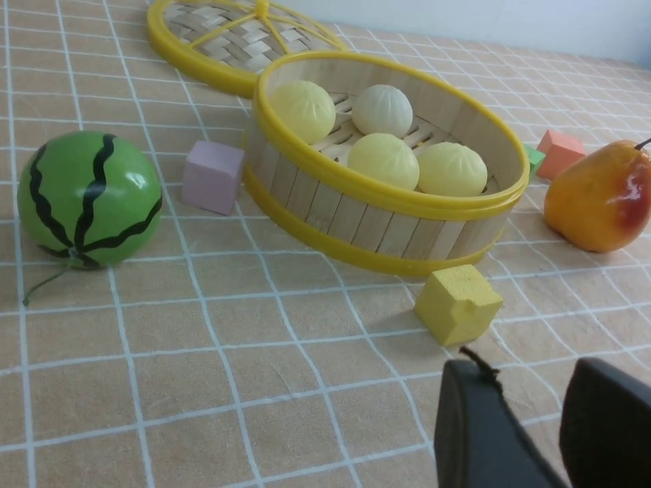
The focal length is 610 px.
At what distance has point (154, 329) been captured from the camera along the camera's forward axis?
329 millimetres

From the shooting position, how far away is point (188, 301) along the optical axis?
0.353 m

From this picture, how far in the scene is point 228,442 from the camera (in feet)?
0.955

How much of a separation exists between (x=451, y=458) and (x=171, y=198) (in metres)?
0.353

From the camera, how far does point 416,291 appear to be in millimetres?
426

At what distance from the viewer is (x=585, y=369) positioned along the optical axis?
11.2 centimetres

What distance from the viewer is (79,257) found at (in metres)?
0.323

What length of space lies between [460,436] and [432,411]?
0.855 ft

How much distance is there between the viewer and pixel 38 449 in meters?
0.260

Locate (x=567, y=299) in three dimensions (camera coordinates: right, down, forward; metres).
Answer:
(0.179, 0.041, 0.468)

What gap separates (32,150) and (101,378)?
0.666 feet

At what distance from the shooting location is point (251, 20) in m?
0.626

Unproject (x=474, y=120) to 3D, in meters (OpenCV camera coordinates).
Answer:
(0.127, -0.105, 0.535)

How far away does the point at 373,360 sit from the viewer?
1.187 ft

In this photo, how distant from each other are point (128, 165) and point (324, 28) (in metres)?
0.430

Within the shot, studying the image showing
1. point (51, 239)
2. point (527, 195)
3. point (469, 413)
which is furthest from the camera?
point (527, 195)

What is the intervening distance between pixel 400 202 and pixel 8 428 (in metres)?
0.253

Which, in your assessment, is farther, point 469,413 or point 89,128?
point 89,128

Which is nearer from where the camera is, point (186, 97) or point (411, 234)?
point (411, 234)

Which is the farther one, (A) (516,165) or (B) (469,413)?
(A) (516,165)

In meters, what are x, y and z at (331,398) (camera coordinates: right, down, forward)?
(0.003, 0.083, 0.329)

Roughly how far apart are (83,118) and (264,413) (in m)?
0.287

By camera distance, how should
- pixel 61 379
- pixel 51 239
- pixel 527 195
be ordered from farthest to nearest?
pixel 527 195, pixel 51 239, pixel 61 379
